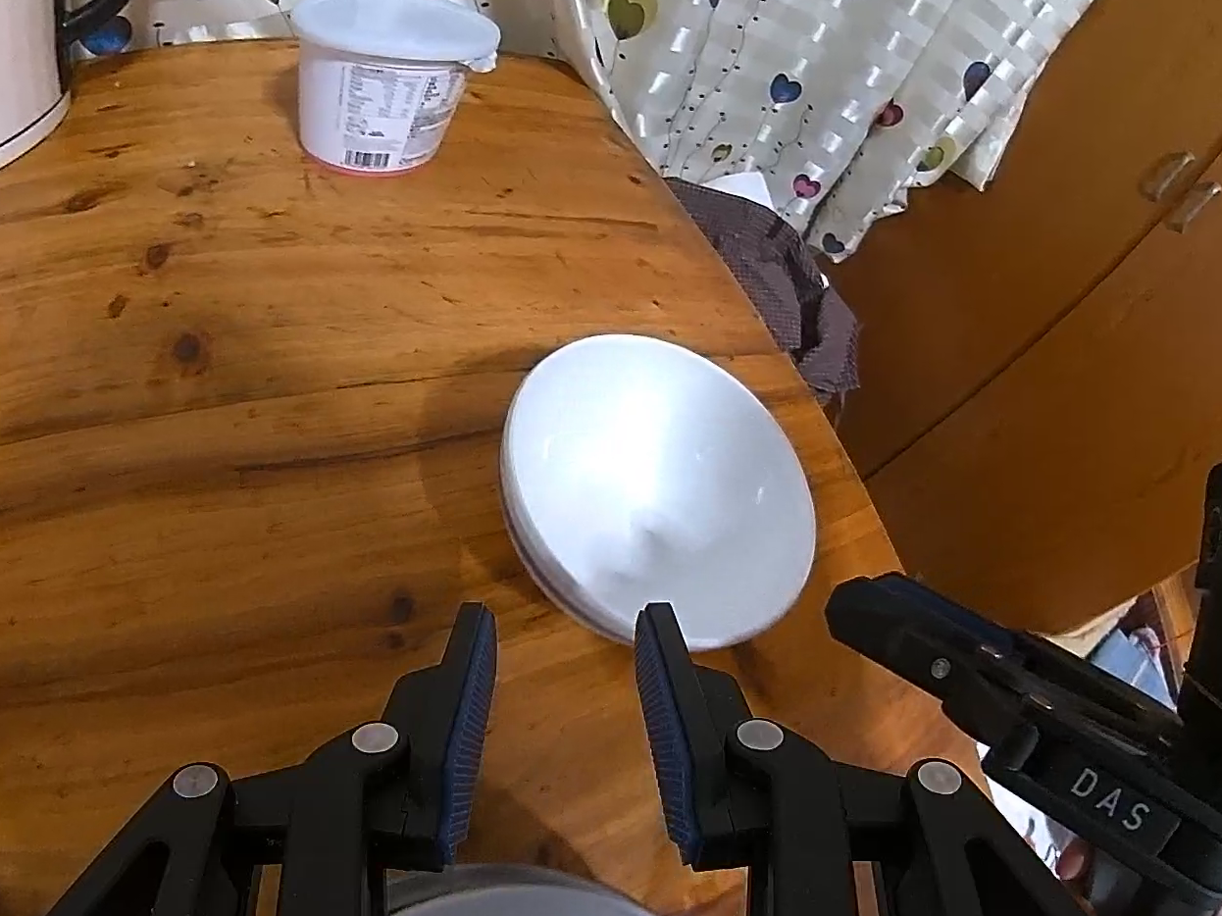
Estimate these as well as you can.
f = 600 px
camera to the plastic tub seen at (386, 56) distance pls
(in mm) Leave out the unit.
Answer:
234
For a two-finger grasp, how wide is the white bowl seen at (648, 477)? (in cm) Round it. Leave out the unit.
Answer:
11
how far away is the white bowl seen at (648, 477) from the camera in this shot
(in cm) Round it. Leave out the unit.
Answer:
23
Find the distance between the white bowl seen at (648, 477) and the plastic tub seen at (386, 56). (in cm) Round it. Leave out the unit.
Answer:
23
